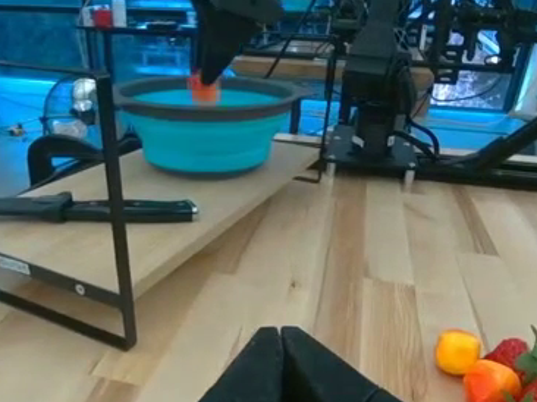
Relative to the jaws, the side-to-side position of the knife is 17 cm to the left.
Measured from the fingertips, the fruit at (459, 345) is 24 cm away.
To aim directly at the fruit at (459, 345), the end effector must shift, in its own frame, down.
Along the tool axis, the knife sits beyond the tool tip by 29 cm.
